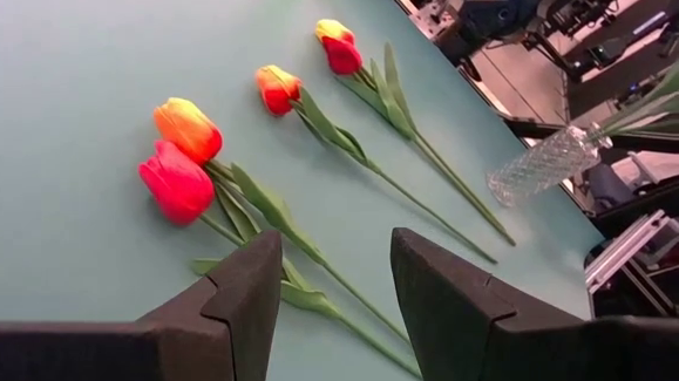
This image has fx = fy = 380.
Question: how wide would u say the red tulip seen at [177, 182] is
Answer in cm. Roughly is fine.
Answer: 3 cm.

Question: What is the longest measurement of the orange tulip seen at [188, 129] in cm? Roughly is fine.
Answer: 4 cm.

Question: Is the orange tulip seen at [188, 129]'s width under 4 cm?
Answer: Yes.

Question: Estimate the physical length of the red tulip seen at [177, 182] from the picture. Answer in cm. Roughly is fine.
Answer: 4 cm.

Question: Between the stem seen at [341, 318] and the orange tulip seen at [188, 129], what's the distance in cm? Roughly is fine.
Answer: 16 cm.

